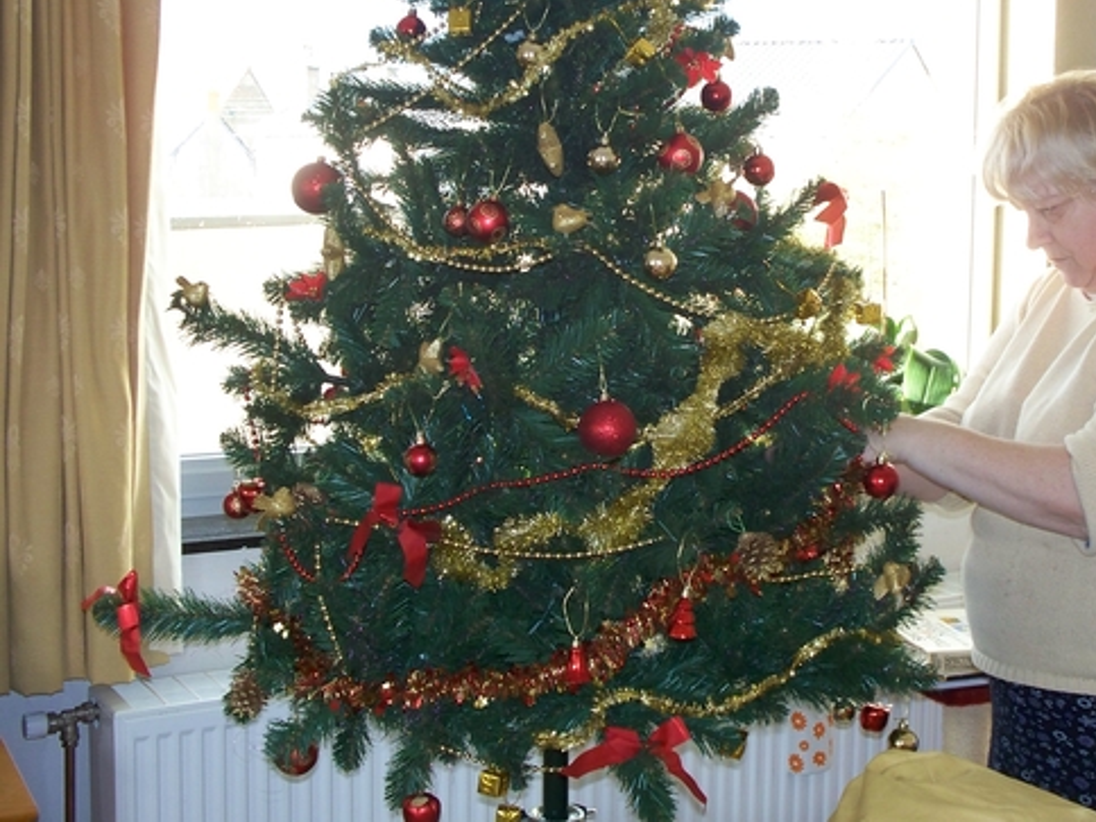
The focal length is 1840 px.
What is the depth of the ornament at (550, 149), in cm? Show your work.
Edge pixels: (544, 121), (555, 176)
True size ≈ 6.3 cm
Size in the image = √((555 − 544)² + (176 − 121)²) = 56 px
Depth = focal length × true size ÷ size in the image = 1840 × 6.3 ÷ 56 = 207.0 cm
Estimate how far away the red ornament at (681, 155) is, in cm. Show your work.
Edge pixels: (659, 155), (704, 155)
True size ≈ 4.8 cm
Size in the image = 704 − 659 = 45 px
Depth = focal length × true size ÷ size in the image = 1840 × 4.8 ÷ 45 = 196.3 cm
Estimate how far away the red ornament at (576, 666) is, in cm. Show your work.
Edge pixels: (575, 638), (584, 684)
True size ≈ 4.8 cm
Size in the image = √((584 − 575)² + (684 − 638)²) = 47 px
Depth = focal length × true size ÷ size in the image = 1840 × 4.8 ÷ 47 = 187.9 cm
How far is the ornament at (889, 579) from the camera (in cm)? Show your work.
Edge pixels: (874, 580), (910, 580)
True size ≈ 4.0 cm
Size in the image = 910 − 874 = 36 px
Depth = focal length × true size ÷ size in the image = 1840 × 4.0 ÷ 36 = 204.4 cm
